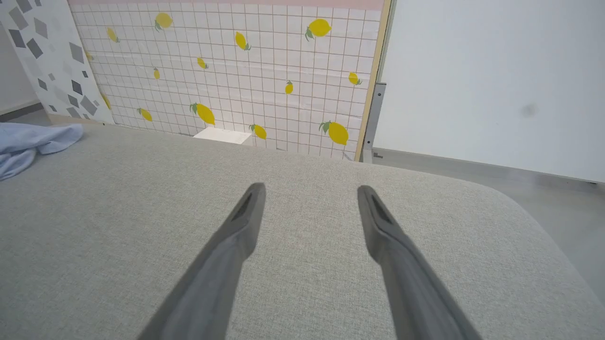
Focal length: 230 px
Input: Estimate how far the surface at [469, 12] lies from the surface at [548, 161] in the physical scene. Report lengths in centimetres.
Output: 65.8 cm.
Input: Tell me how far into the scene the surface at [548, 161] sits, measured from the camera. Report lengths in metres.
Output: 0.864 m.
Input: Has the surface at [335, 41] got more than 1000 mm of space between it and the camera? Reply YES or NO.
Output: NO.
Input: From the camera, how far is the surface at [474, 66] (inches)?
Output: 30.4 in.
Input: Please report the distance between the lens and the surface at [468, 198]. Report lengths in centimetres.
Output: 35.6 cm.
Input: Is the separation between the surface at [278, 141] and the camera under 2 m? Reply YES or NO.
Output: YES.
